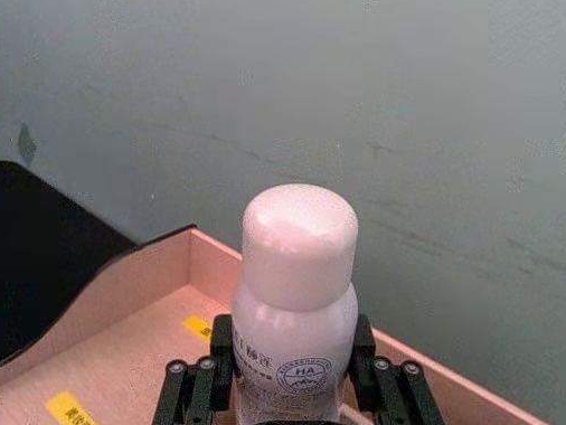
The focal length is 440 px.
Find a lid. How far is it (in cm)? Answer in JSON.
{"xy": [299, 226], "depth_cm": 11.9}
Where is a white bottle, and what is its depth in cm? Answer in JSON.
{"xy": [293, 301], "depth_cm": 12.5}
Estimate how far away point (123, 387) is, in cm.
27.7
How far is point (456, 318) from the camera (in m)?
0.327
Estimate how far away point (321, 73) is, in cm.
34.3
